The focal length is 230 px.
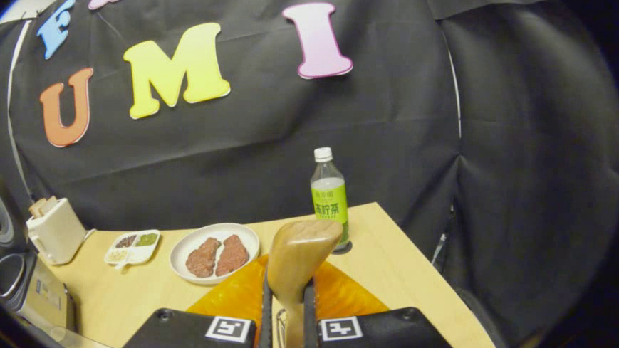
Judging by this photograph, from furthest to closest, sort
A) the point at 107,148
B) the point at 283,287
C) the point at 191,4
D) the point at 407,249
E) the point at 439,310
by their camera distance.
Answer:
1. the point at 107,148
2. the point at 191,4
3. the point at 407,249
4. the point at 439,310
5. the point at 283,287

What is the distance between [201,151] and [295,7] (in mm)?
607

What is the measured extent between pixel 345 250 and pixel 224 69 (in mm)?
637

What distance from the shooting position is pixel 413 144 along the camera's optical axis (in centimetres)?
68.9

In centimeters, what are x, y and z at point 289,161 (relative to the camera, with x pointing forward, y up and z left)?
(69.4, 4.4, 6.0)

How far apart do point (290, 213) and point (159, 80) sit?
0.666 meters

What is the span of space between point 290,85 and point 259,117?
14.4 cm

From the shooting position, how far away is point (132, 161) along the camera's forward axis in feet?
1.919

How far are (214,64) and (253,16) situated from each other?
0.219 meters

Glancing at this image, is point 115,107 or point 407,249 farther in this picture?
point 115,107

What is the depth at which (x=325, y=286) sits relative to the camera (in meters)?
0.101

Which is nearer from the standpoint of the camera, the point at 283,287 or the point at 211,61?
the point at 283,287

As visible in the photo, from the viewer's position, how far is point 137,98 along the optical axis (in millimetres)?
541

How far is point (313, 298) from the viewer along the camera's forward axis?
0.088 m

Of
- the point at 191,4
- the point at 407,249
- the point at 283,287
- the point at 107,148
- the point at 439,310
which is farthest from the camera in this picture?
the point at 107,148

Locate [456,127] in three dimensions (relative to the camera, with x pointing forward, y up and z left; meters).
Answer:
(0.673, 0.178, -0.532)

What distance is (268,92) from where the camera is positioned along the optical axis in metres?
0.618

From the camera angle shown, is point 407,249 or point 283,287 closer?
point 283,287

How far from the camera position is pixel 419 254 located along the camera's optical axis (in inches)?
14.08

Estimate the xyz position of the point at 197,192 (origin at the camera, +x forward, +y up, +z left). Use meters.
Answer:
(0.679, -0.072, 0.362)

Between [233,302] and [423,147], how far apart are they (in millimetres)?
758

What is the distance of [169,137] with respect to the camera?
1.994 feet

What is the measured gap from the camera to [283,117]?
643 mm
